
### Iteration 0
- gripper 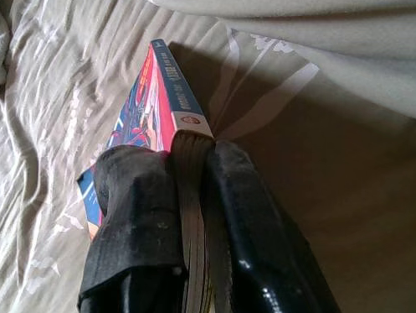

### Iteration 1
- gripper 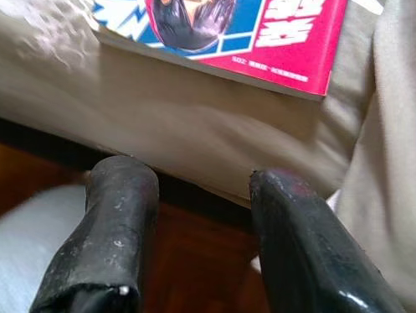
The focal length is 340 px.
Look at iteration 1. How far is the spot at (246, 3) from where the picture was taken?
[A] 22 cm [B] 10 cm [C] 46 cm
[A] 22 cm
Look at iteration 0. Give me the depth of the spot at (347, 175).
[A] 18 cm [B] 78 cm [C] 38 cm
[A] 18 cm
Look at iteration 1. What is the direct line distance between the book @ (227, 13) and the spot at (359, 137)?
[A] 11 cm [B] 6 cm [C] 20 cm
[A] 11 cm
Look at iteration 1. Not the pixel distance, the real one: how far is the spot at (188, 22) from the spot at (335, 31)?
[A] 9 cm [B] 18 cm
[A] 9 cm
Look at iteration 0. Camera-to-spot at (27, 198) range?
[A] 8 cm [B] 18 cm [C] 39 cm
[C] 39 cm
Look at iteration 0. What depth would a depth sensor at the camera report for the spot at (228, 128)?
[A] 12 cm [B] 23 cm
[B] 23 cm
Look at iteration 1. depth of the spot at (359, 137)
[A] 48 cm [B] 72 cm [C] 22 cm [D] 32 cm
[C] 22 cm
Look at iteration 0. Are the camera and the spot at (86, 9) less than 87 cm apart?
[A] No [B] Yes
[B] Yes
